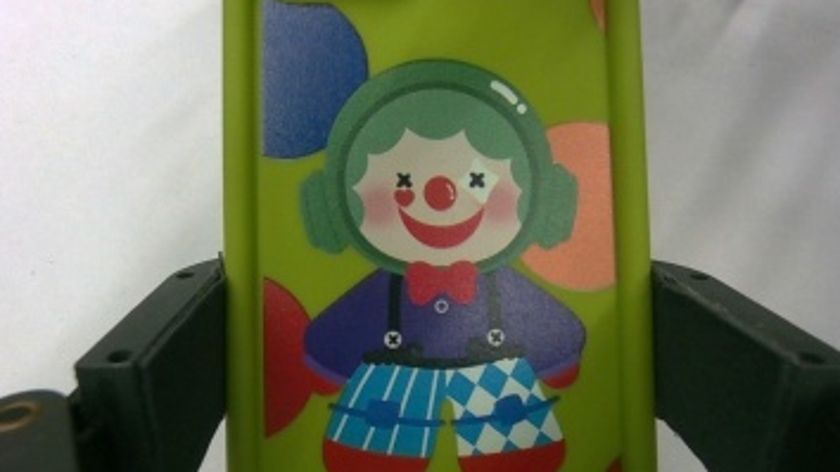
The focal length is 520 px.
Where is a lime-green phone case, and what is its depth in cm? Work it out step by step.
Position in the image: (437, 254)
Opposite edges: (226, 251), (646, 251)
Size in the image = 646 - 226 = 420 px
Real size ≈ 6.7 cm
Distance = focal length × real size / size in the image = 520 × 6.7 / 420 = 8.3 cm
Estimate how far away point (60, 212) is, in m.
0.18
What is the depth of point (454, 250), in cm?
8.1
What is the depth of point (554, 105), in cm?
8.2
